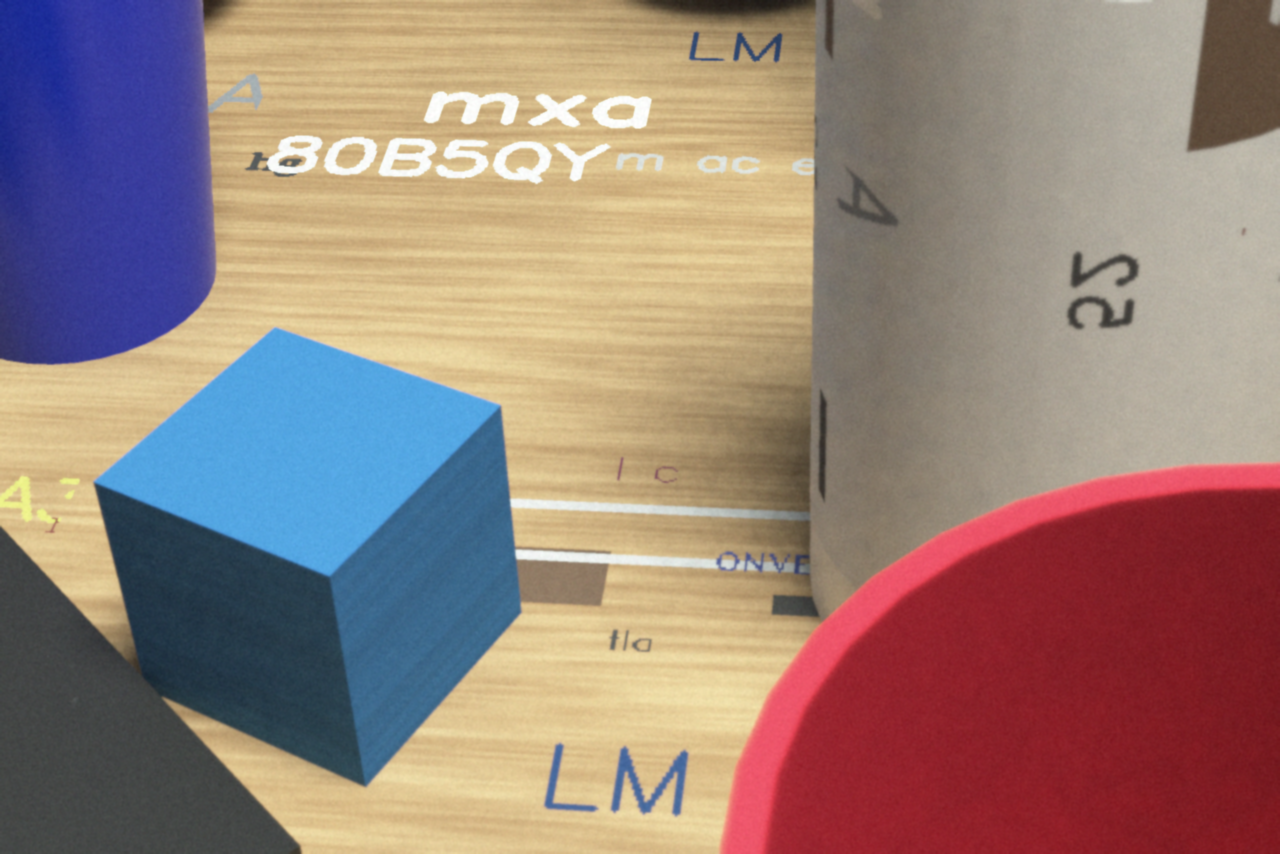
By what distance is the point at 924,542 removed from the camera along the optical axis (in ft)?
0.959

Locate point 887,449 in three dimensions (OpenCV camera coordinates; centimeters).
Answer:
(3.2, 0.3, 28.8)

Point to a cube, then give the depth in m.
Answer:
(315, 550), 0.283 m

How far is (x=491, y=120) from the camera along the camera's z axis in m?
0.441

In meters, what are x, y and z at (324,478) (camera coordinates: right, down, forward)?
(-0.042, 0.007, 0.295)

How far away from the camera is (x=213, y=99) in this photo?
17.77 inches

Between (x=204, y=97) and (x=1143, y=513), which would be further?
(x=204, y=97)

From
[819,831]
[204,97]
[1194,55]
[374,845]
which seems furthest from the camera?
[204,97]

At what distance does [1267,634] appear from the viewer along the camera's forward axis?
0.642 feet

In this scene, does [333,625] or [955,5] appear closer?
[955,5]

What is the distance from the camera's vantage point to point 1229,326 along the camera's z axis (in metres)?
0.266

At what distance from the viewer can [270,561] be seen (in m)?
0.285

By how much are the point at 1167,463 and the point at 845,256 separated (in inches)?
1.88

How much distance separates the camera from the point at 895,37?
25.2 cm

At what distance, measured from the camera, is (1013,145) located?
249 mm

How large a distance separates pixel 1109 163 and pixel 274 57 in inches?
10.07

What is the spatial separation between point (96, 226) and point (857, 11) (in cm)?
15.9

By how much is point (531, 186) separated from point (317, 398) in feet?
0.403
